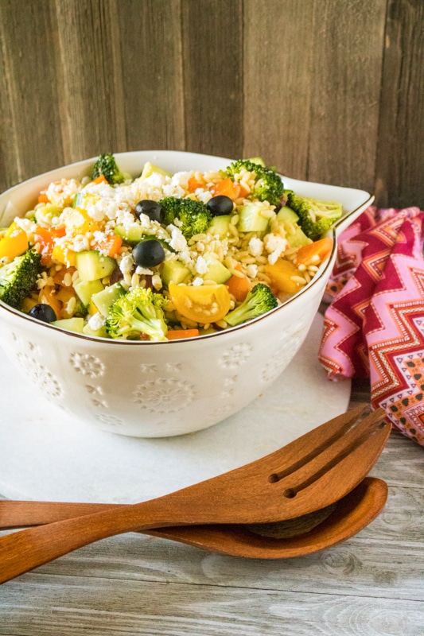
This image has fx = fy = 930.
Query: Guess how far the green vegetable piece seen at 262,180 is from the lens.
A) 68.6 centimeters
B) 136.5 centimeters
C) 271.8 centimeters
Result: A)
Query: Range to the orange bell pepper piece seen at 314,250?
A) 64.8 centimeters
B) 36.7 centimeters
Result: A)
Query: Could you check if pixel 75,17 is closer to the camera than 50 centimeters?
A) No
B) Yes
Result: A)
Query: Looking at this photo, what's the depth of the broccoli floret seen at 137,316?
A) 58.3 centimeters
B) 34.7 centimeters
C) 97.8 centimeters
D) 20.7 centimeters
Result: A)
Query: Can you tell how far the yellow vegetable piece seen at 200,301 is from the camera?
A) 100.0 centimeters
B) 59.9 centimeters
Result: B)
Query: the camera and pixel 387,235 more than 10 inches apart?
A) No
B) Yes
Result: B)
